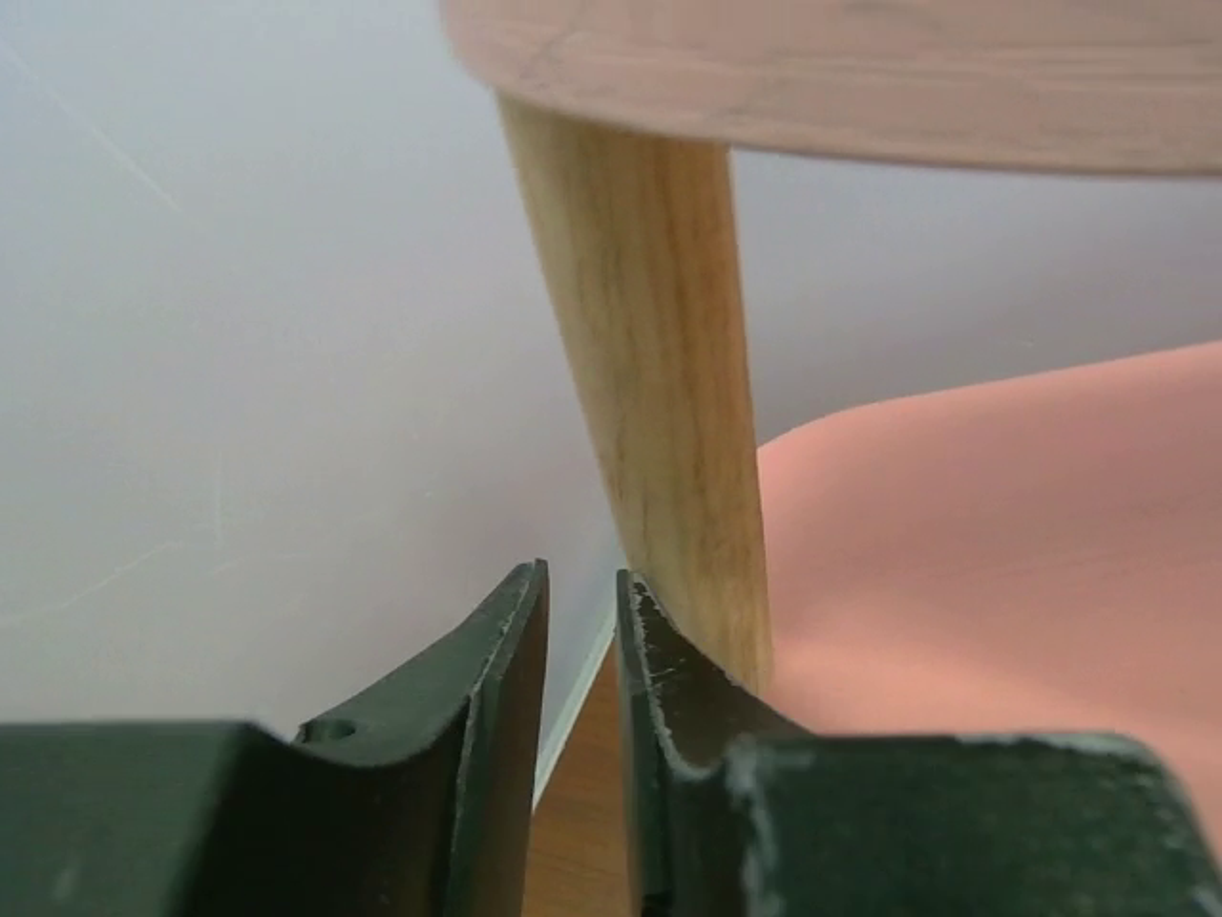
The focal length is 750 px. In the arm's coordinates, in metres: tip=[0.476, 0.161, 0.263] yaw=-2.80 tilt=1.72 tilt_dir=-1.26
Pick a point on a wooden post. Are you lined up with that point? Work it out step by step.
Wooden post: pixel (631, 211)
Where the gripper would land if lowered vertically: (629, 729)
Gap right in the image ~ 0.022 m
Gap up in the image ~ -0.006 m, ignoring height (the point only appears above the landing spot because of the viewpoint)
Image right, in the arm's axes = (cos(yaw), sin(yaw)) = (cos(-2.80), sin(-2.80)) = (-0.942, -0.335)
Image up, in the arm's axes = (-sin(yaw), cos(yaw)) = (0.335, -0.942)
Move = gap right * image right + gap up * image up = 0.022 * (-0.942, -0.335) + (-0.006) * (0.335, -0.942) = (-0.023, -0.002) m
New position = tip + move = (0.476, 0.161) + (-0.023, -0.002) = (0.453, 0.159) m
Length of the move = sqrt((-0.023)**2 + (-0.002)**2) = 0.023 m
Lined up (within 0.02 m)? 0.023 >= 0.02, so no
